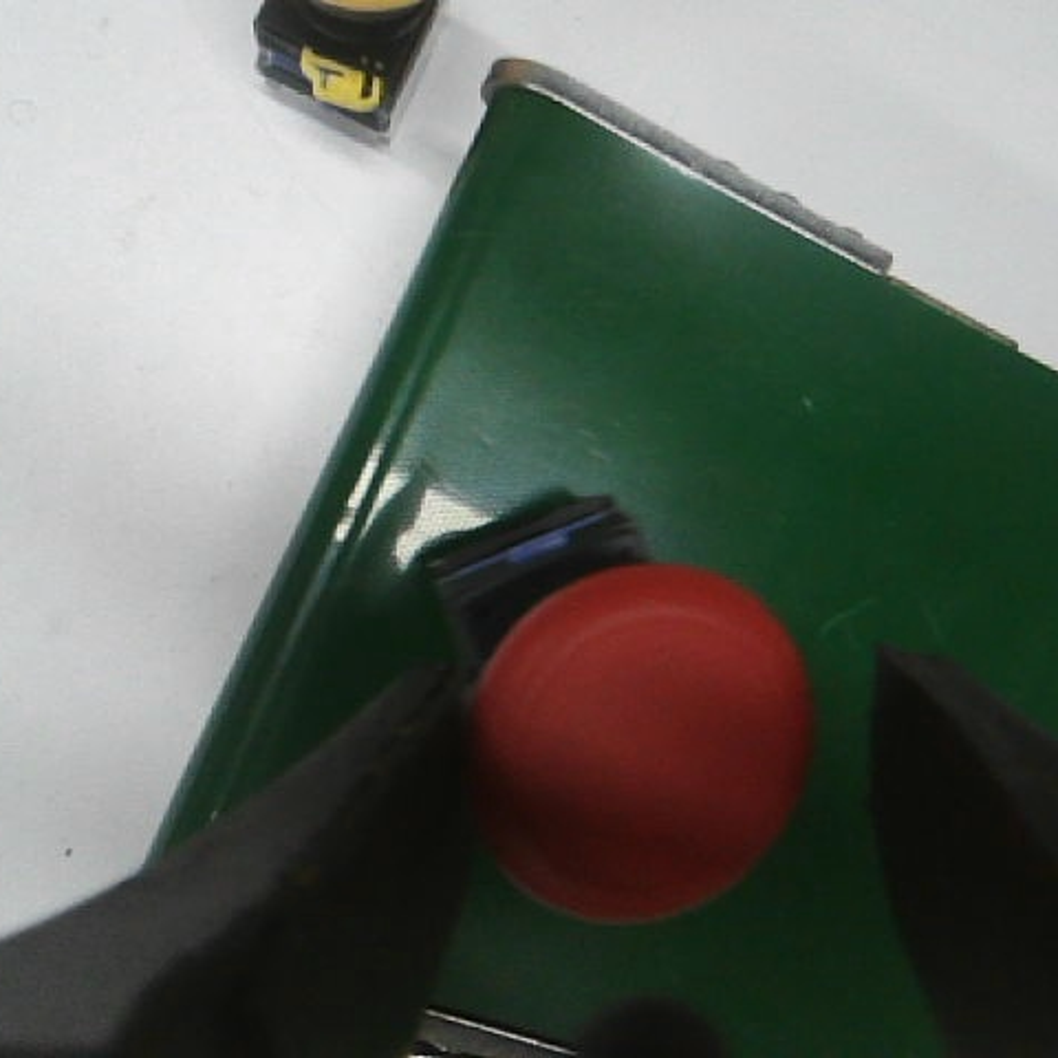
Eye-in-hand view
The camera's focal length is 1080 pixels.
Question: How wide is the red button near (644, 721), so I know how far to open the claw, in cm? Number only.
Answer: 3.5

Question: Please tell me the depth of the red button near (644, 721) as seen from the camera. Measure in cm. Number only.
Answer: 11.0

